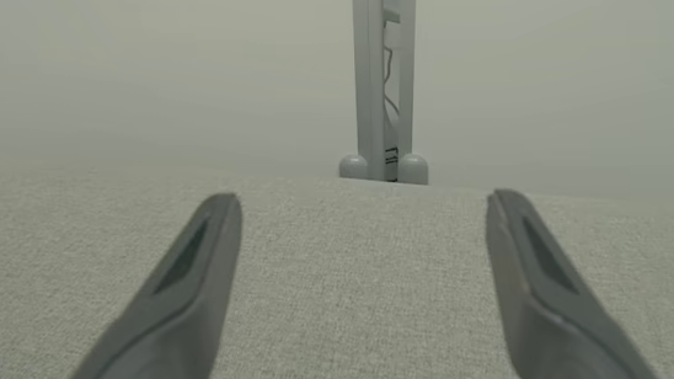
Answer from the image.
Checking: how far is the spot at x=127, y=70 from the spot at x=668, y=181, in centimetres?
~69.6 centimetres.
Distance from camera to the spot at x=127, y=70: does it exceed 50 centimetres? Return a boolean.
True
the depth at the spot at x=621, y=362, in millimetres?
~73 millimetres.
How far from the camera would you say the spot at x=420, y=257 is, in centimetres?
~36.0 centimetres.
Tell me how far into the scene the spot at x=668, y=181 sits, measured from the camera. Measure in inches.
~28.5 inches.
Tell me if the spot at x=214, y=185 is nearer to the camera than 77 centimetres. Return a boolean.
True
